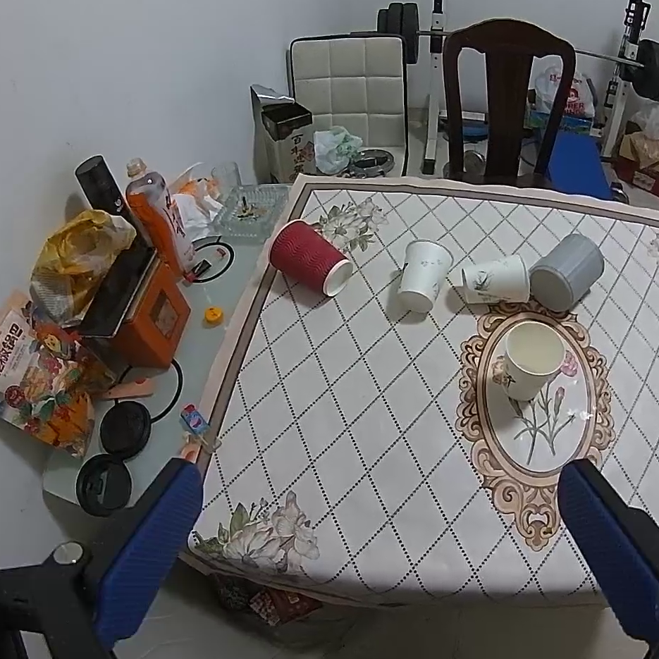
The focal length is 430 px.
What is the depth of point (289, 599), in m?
0.654
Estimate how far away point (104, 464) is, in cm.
50.6
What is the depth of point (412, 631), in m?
0.961
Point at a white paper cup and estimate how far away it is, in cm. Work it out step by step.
Location: (426, 259)
Edge pixels: (415, 311), (432, 242)
Apparent size = sqrt((432 - 415)**2 + (311 - 242)**2) = 71 px
Physical size ~ 10.7 cm
Distance from the camera = focal length * physical size / apparent size = 430 * 10.7 / 71 = 64.8 cm
